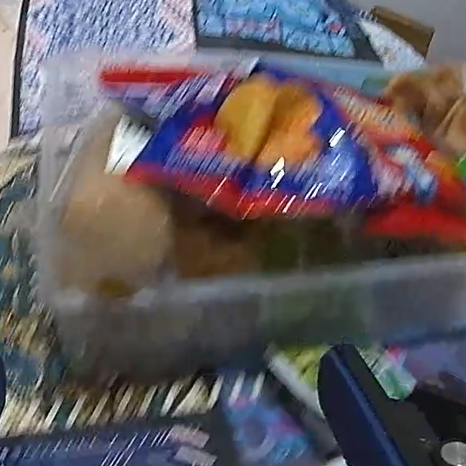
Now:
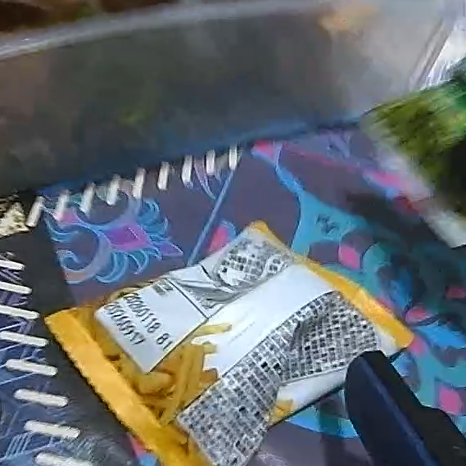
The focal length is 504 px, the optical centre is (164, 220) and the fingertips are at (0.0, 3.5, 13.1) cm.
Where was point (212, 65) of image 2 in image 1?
[377, 300]
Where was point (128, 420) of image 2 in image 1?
out of view
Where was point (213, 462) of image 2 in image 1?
out of view
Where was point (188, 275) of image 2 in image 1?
out of view
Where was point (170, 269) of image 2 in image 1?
[328, 460]
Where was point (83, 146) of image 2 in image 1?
[258, 340]
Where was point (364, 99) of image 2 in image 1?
out of view
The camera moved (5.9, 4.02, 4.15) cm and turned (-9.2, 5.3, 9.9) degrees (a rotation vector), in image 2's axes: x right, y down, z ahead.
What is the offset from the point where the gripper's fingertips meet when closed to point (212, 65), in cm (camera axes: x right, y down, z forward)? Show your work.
In image 1: (377, 300)
Lens distortion: too large to triangulate
Estimated depth ≈ 16.7 cm
Right of the camera ≈ 1.7 cm
Down from the camera ≈ -5.3 cm
From the fingertips = (right, down, depth) - fingertips = (1.7, -5.3, 16.7) - (0.0, 3.5, 13.1) = (1.7, -8.8, 3.6) cm
If I closed now, would that point be between the fingertips? no
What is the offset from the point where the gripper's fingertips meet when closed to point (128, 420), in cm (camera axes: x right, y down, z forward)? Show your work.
In image 1: out of view, so can't triangulate
Estimated depth ≈ 12.7 cm
Right of the camera ≈ -1.0 cm
Down from the camera ≈ 5.4 cm
From the fingertips = (right, down, depth) - fingertips = (-1.0, 5.4, 12.7) - (0.0, 3.5, 13.1) = (-1.0, 1.9, -0.4) cm
If I closed now, would that point be between the fingertips? maybe
